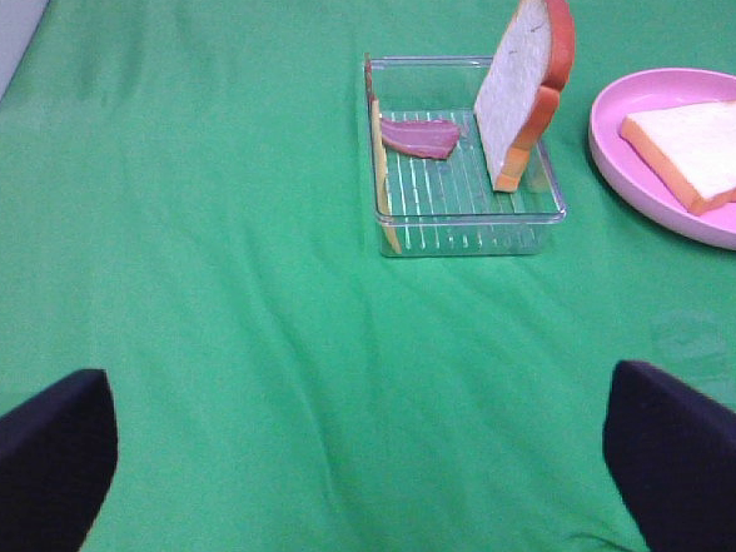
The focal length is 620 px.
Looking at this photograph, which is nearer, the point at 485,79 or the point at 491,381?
the point at 491,381

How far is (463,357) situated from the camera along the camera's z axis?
40.9 cm

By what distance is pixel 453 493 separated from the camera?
35.6 centimetres

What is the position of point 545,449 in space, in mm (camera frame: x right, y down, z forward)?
(104, 102, 374)

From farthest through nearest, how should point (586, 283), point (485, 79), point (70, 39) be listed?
point (70, 39)
point (485, 79)
point (586, 283)

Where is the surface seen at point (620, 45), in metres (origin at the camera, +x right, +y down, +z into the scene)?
(0.264, -0.241, 0.644)

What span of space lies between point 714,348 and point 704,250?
88mm

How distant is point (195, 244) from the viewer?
0.457 m

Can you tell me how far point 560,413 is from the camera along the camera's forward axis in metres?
0.388

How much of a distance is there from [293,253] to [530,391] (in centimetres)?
19.0

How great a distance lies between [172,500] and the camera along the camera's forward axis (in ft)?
1.137

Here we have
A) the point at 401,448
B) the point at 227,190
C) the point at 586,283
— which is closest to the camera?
the point at 401,448

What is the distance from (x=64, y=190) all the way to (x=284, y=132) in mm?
184

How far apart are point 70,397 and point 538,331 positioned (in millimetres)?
361

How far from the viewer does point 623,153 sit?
21.01 inches

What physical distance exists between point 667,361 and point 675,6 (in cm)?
48.3

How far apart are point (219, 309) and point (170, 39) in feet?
1.128

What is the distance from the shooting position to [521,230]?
443mm

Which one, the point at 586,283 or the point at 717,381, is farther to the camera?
the point at 586,283

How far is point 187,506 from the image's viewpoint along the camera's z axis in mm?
345

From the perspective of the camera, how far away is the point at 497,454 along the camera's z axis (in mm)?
370

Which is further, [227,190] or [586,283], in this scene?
[227,190]

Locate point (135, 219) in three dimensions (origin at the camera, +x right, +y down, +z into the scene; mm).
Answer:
(-177, -43, 470)
